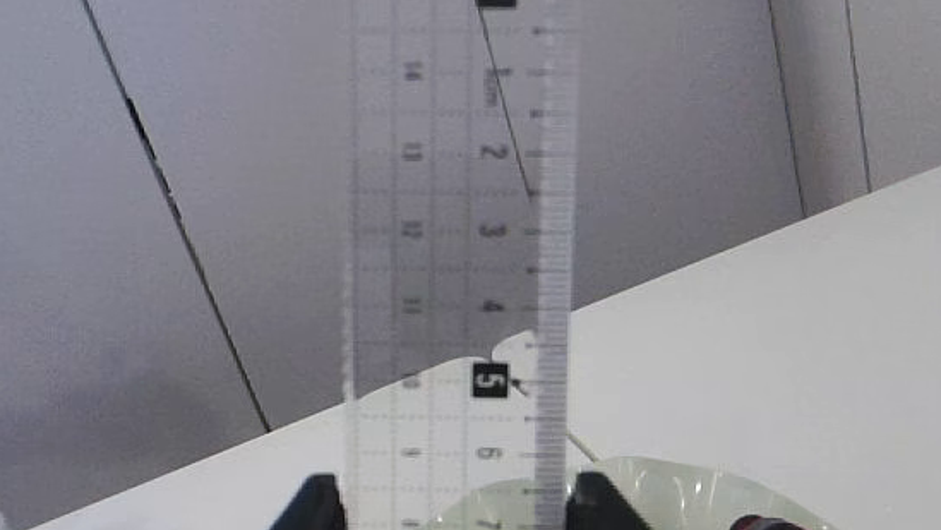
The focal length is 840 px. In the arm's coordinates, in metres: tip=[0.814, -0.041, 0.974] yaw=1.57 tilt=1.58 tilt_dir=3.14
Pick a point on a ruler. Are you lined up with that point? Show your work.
Ruler: pixel (458, 252)
Spot straight below the gripper: (450, 496)
Error right in the image ≈ 0.008 m
Error up in the image ≈ 0.011 m
Image right, in the arm's axes = (cos(yaw), sin(yaw)) = (cos(1.57), sin(1.57)) = (0.001, 1.000)
Image up, in the arm's axes = (-sin(yaw), cos(yaw)) = (-1.000, 0.001)
Move = error right · image right + error up · image up = 0.008 · (0.001, 1.000) + 0.011 · (-1.000, 0.001) = (-0.011, 0.008) m
New position = tip + move = (0.814, -0.041) + (-0.011, 0.008) = (0.803, -0.033) m
Length of the move = √((-0.011)² + 0.008²) = 0.014 m
Lined up (within 0.02 m)? 0.014 < 0.02, so yes
